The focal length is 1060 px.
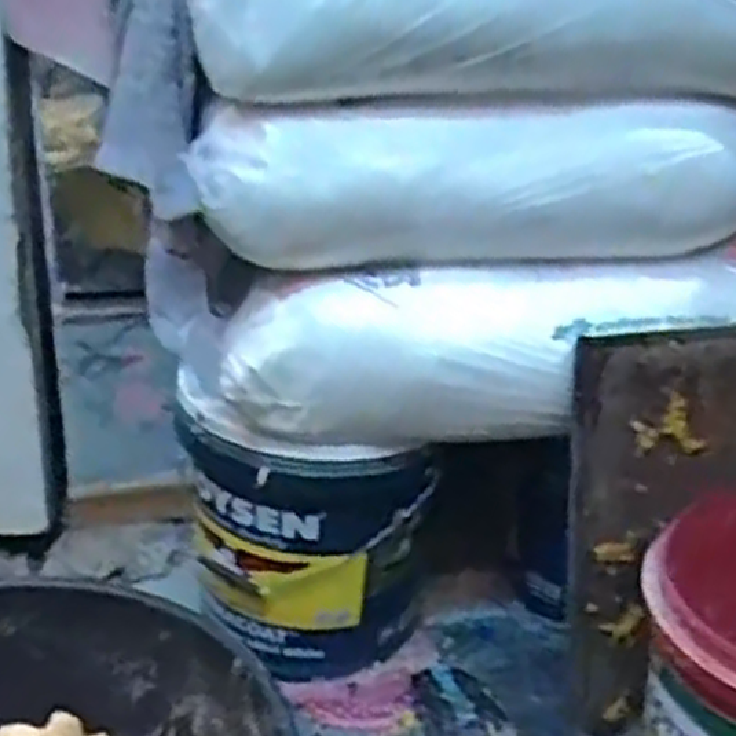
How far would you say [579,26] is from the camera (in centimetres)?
91.0

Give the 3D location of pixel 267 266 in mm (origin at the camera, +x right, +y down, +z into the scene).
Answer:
(-91, -93, 984)

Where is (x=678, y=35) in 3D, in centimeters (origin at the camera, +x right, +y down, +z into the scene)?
(27.7, -29.7, 93.8)

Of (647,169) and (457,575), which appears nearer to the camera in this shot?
(647,169)

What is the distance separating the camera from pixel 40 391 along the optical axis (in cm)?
134.8

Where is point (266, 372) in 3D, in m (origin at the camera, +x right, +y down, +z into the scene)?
(-0.091, 0.004, 0.969)

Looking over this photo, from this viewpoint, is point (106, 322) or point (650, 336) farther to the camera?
point (106, 322)

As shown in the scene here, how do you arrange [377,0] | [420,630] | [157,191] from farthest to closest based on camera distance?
1. [420,630]
2. [157,191]
3. [377,0]

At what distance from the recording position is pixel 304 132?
2.929 ft

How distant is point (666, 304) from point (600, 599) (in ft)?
0.993

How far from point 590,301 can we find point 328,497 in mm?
324

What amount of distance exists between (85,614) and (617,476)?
54.6cm

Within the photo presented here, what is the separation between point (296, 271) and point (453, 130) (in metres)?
0.191

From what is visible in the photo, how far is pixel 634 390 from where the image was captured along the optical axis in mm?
1001

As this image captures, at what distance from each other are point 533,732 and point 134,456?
0.616m

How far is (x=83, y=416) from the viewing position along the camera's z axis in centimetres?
137.0

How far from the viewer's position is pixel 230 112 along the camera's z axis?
89.2 cm

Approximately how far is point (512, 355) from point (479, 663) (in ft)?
1.358

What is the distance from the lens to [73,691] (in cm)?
107.7

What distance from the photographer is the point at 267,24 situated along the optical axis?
2.778 ft

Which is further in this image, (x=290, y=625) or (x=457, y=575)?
(x=457, y=575)

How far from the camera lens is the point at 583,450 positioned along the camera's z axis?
1.020 meters

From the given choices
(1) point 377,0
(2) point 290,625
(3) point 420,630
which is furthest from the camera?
(3) point 420,630
